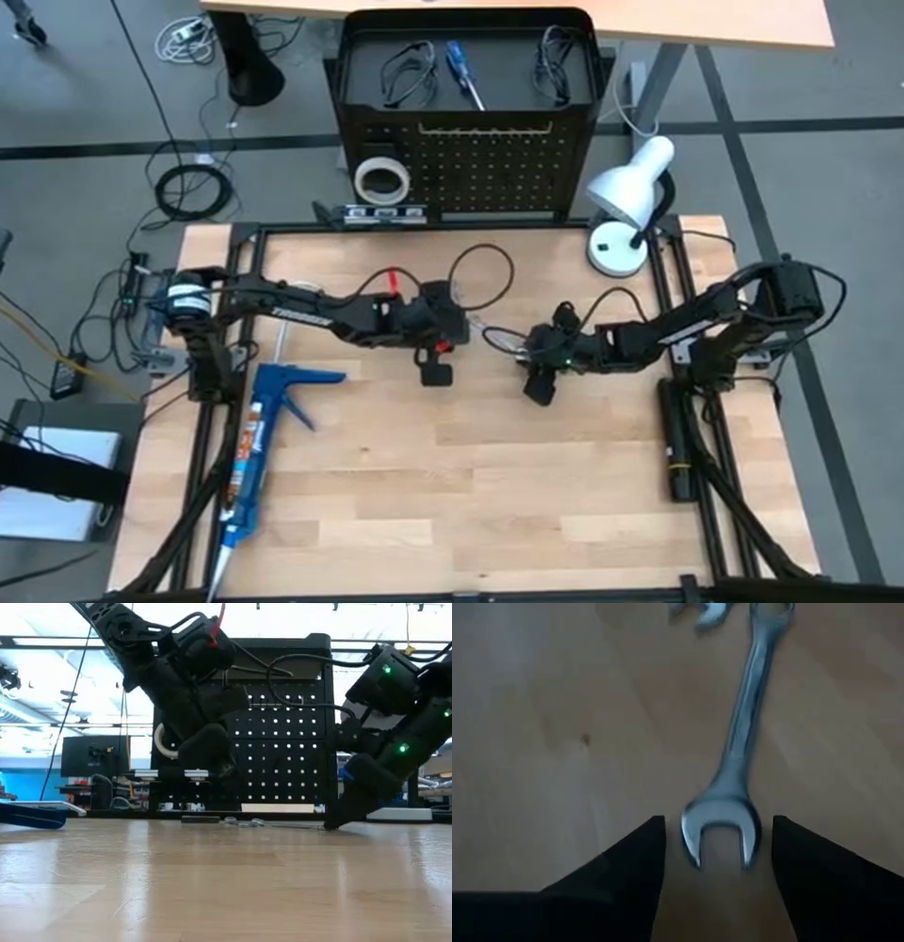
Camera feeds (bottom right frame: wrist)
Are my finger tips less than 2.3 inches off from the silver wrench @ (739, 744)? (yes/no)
yes
